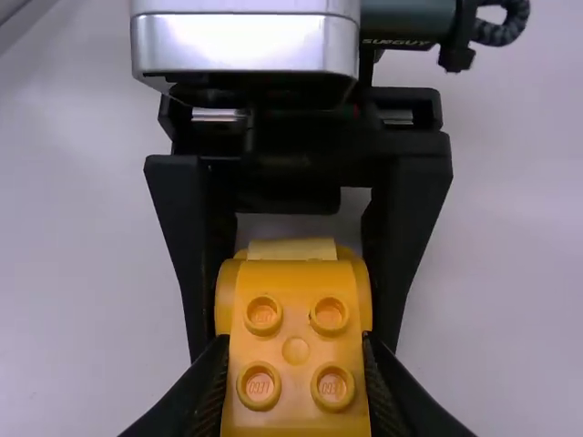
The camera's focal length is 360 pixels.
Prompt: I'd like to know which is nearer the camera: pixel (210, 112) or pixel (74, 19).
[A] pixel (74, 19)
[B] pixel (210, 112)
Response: B

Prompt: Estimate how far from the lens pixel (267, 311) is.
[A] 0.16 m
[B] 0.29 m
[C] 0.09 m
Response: C

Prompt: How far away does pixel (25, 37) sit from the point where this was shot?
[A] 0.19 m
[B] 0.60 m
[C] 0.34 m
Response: C

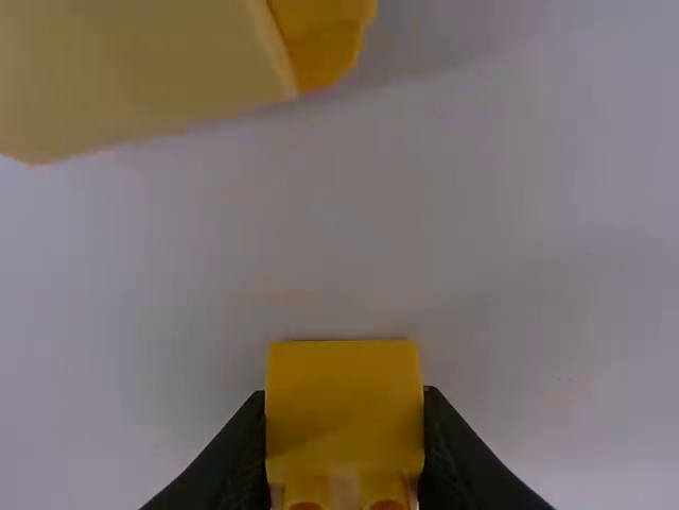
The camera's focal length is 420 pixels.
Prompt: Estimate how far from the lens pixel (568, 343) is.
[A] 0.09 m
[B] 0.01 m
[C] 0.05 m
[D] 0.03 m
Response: A

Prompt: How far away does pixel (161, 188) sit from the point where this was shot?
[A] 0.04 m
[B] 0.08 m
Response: B

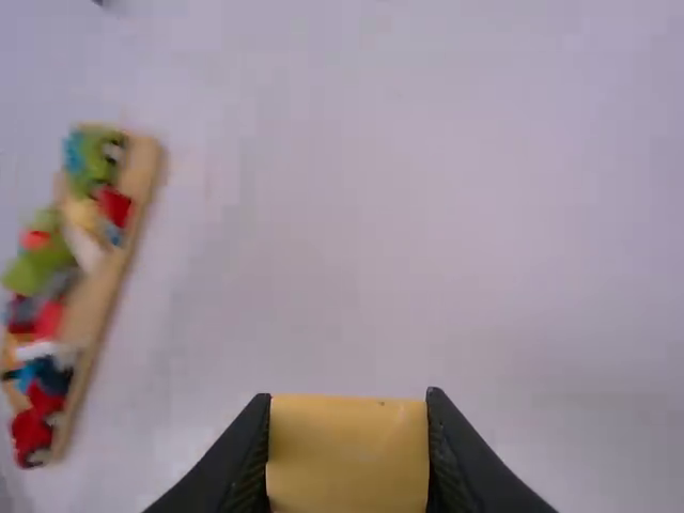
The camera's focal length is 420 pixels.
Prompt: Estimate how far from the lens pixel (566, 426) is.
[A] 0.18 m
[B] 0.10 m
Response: A

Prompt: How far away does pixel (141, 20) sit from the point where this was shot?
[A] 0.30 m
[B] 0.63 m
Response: B

